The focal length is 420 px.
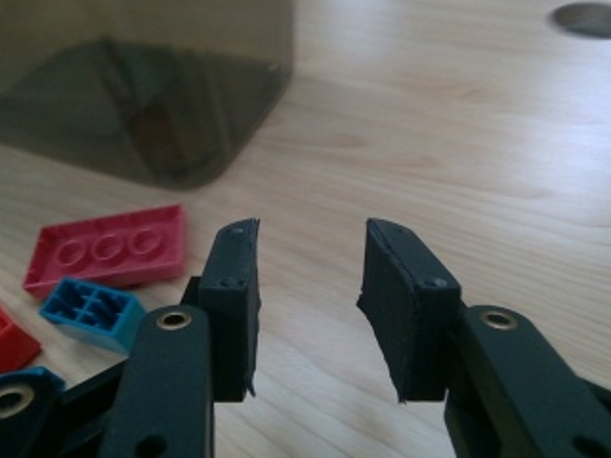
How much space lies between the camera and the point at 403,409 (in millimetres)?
133

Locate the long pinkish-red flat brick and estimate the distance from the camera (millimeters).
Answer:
(109, 247), 174 millimeters

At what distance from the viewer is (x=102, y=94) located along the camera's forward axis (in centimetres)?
15.5

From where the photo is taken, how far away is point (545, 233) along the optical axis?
0.559 feet

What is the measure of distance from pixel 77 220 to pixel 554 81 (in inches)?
10.21

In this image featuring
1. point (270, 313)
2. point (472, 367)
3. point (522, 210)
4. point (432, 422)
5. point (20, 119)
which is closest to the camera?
point (472, 367)

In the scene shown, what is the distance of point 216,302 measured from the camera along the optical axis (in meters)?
0.07

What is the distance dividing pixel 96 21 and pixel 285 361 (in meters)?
0.13

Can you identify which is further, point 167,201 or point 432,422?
point 167,201

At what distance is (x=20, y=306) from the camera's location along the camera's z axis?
166 mm

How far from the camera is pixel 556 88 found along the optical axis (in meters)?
0.23

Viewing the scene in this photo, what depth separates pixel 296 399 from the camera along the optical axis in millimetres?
136

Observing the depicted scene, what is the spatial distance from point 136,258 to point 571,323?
164mm

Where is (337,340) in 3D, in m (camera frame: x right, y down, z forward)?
(0.011, 0.040, 0.148)

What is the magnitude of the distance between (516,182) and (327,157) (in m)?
0.09

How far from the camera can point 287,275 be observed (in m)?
0.17

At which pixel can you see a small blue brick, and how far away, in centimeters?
[92,312], 14.9 centimeters

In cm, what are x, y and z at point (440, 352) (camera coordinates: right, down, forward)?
(2.3, 2.2, 7.4)

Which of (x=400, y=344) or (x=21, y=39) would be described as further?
(x=21, y=39)
